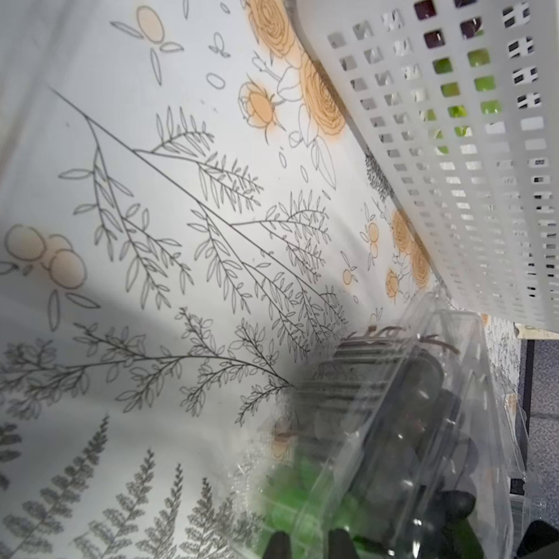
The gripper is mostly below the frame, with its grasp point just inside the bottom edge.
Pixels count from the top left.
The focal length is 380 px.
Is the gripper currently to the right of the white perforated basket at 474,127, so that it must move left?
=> No.
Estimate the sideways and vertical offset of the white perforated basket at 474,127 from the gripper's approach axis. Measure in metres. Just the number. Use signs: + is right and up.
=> [0.074, 0.089]
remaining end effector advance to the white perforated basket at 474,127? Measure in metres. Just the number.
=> 0.121
